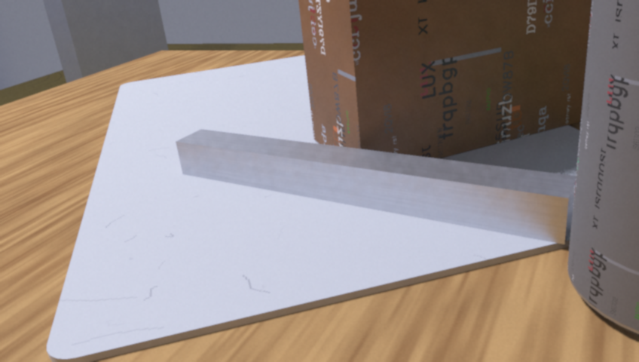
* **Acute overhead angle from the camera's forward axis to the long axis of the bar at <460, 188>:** 56°
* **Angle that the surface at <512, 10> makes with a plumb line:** 0°
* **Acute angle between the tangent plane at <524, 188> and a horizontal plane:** 1°
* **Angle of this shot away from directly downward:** 66°
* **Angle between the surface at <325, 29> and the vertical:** 0°
